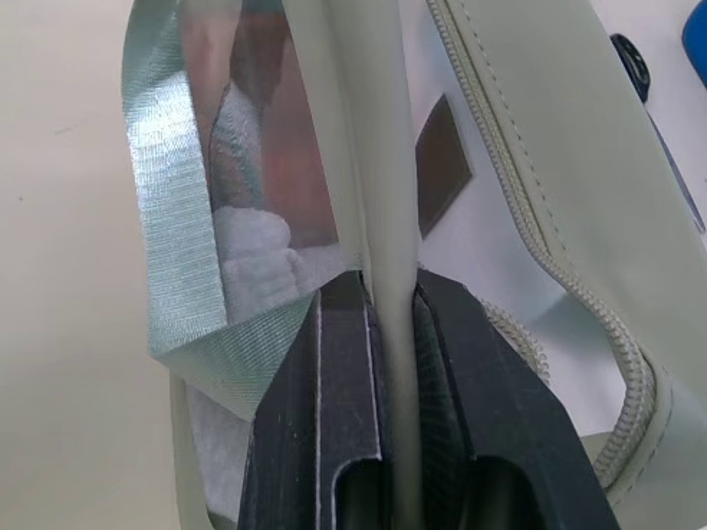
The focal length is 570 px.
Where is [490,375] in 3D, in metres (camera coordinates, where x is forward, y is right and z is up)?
(0.066, 0.016, -0.013)

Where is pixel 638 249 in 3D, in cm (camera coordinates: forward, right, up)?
(10.9, 5.4, 0.3)

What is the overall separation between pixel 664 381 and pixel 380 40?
6.9 centimetres

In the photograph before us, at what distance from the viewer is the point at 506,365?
2.67 inches

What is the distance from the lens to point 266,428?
6.2cm

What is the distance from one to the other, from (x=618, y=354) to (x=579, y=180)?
0.117 feet

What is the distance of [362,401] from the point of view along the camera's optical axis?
0.063 meters

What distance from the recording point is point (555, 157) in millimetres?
111

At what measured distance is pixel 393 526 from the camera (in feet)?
0.219

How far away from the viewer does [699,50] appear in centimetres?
48.6

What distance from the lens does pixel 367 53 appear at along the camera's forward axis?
92 millimetres

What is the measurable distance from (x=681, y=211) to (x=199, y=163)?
11.6 cm

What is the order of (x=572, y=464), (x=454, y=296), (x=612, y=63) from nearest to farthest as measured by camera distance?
(x=572, y=464) → (x=454, y=296) → (x=612, y=63)

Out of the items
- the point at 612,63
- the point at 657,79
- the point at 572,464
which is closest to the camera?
the point at 572,464

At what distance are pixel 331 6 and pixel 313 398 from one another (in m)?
0.069

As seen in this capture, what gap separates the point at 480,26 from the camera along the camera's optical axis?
0.117 m

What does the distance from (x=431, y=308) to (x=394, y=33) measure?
0.048 metres

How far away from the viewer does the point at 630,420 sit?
0.280ft

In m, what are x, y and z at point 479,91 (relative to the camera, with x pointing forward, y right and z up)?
(0.111, 0.024, 0.034)

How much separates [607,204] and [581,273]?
0.65 inches

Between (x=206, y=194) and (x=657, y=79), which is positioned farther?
(x=657, y=79)

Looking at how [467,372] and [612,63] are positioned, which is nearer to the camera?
[467,372]

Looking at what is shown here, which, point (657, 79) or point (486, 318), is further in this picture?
point (657, 79)
